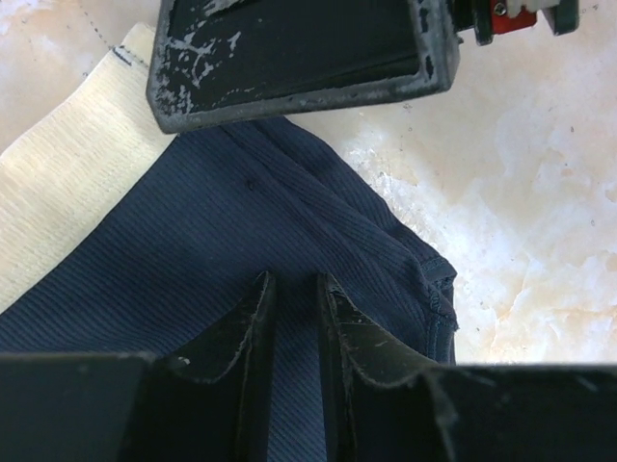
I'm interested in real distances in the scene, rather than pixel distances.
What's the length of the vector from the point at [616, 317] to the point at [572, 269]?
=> 0.031 meters
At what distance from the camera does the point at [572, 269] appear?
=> 0.176 meters
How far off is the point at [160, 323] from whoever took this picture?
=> 0.139 meters
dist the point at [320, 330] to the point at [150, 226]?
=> 0.066 meters
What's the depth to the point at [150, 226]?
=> 0.136 meters
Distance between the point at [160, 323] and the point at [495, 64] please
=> 0.160 meters
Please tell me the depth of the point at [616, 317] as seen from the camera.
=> 0.181 meters
